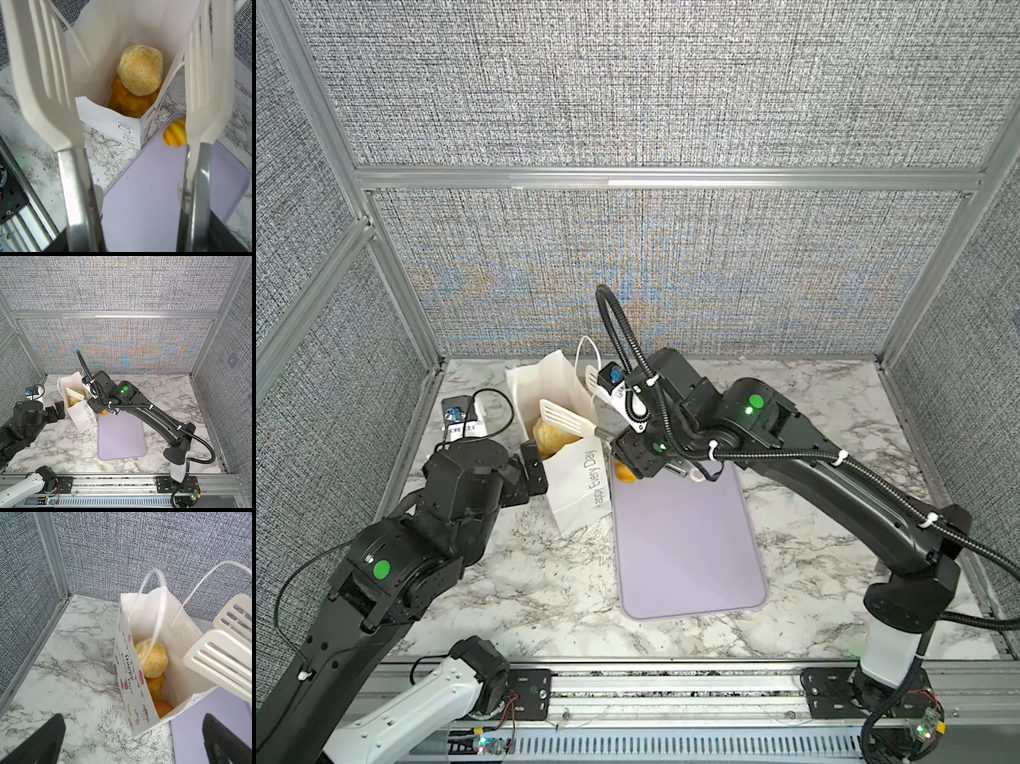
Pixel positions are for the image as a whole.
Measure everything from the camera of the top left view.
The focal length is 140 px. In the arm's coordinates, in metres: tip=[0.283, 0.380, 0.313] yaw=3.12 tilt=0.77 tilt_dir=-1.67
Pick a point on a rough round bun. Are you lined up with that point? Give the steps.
Rough round bun: pixel (139, 70)
Going straight down, the gripper lands at: (137, 176)
Error right in the image ≈ -0.002 m
Error up in the image ≈ 0.172 m
Image right, in the arm's axes = (cos(yaw), sin(yaw)) = (cos(3.12), sin(3.12)) = (-1.000, 0.022)
Image up, in the arm's axes = (-sin(yaw), cos(yaw)) = (-0.022, -1.000)
Move = error right × image right + error up × image up = -0.002 × (-1.000, 0.022) + 0.172 × (-0.022, -1.000) = (-0.002, -0.172) m
Target = tip + move = (0.283, 0.380) + (-0.002, -0.172) = (0.281, 0.208) m
Distance to move = √((-0.002)² + (-0.172)²) = 0.172 m
Lined up (within 0.02 m)? 0.172 ≥ 0.02, so no
